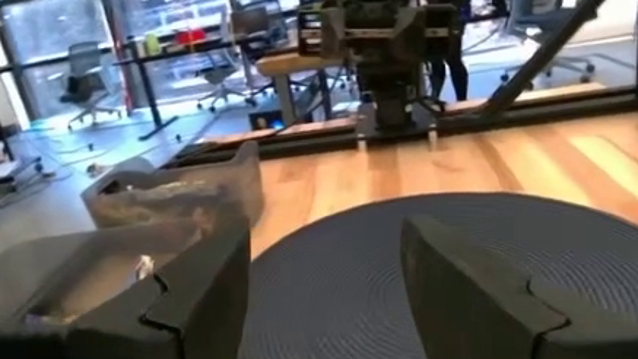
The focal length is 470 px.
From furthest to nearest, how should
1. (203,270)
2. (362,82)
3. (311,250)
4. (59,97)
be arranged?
1. (59,97)
2. (362,82)
3. (311,250)
4. (203,270)

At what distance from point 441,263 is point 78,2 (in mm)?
5425

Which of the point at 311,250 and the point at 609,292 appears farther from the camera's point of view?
the point at 311,250

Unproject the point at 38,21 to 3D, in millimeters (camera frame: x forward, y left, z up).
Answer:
(4644, 2933, 1655)

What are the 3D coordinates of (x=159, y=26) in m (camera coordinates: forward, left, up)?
(4.563, 1.597, 1.529)

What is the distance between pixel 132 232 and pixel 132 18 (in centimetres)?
478.4

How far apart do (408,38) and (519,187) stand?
8.28 inches

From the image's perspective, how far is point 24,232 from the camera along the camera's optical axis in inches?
111.54

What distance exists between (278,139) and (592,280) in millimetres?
558

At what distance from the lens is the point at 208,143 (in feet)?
2.854

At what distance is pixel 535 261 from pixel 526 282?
1.237 feet

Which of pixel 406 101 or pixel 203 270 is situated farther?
pixel 406 101

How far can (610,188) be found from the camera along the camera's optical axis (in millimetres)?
512

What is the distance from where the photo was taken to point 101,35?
464.2 cm

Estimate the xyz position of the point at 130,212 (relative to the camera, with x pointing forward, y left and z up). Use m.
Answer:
(0.535, 0.219, -0.038)

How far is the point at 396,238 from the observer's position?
48.7 centimetres

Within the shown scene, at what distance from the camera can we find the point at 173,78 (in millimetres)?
4488

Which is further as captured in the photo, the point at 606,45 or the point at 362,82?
the point at 606,45

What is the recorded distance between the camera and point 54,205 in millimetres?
3227

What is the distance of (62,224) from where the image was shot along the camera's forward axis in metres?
2.877

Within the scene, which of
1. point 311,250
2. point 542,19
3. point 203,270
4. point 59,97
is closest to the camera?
point 203,270

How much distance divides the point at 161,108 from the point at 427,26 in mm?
4417

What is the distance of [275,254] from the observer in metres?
0.498
